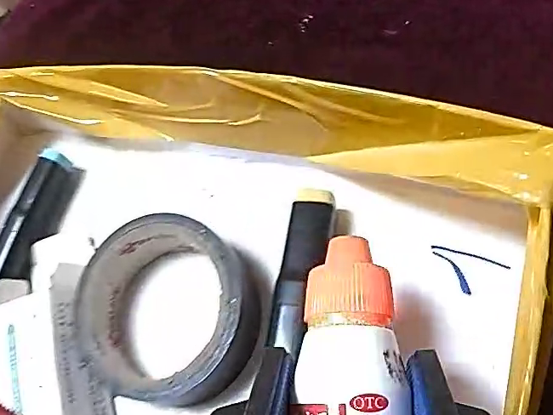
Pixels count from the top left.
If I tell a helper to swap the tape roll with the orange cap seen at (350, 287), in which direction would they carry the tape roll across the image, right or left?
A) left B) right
B
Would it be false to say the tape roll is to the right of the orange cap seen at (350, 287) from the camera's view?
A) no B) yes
B
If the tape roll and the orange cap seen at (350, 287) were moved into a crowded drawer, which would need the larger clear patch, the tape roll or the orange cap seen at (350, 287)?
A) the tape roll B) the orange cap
A
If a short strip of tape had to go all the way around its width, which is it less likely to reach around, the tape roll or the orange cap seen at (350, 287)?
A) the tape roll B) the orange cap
A
